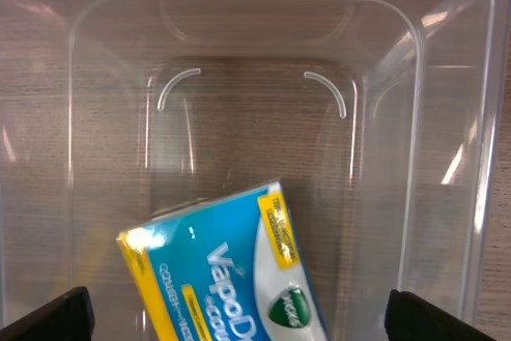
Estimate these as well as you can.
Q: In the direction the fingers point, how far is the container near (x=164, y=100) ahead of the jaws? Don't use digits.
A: Twelve centimetres.
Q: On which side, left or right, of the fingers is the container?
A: Left.
